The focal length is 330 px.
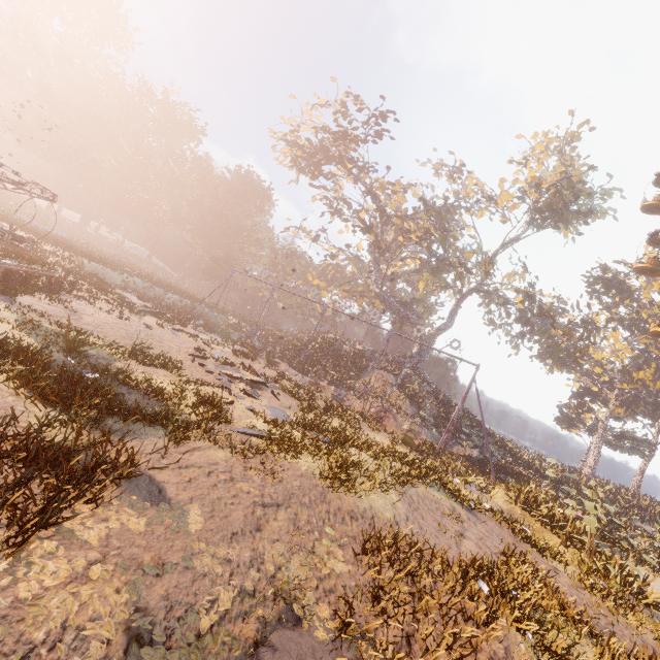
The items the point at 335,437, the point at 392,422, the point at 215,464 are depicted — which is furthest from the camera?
the point at 392,422

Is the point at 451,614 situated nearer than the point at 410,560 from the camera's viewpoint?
Yes

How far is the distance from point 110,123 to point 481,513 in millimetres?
77585

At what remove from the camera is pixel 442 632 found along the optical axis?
16.8ft

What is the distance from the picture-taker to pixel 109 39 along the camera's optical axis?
60094 millimetres

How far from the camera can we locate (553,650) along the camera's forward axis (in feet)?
19.0

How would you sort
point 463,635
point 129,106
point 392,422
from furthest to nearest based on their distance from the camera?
point 129,106
point 392,422
point 463,635

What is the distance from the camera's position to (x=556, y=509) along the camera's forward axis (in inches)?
536

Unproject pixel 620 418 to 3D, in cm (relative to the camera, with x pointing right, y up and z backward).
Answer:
(3813, -1158, -4334)

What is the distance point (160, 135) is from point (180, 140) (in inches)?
326

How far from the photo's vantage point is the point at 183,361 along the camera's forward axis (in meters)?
14.7

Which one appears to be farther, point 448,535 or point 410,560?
point 448,535

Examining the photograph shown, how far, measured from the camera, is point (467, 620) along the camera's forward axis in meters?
5.46

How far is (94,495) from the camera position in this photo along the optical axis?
4.31 metres

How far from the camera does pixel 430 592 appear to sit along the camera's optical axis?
5.62 metres

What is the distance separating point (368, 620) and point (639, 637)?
758 centimetres

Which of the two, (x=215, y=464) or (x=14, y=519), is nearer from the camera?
(x=14, y=519)

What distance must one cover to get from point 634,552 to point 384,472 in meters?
15.4

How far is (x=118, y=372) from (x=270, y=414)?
5.76 m

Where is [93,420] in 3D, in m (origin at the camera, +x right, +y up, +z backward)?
(-4.23, -1.61, -5.90)

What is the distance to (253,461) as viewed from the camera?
7750 mm

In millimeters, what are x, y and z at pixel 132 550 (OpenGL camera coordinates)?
(-2381, -2654, -3979)

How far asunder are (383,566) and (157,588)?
4440mm
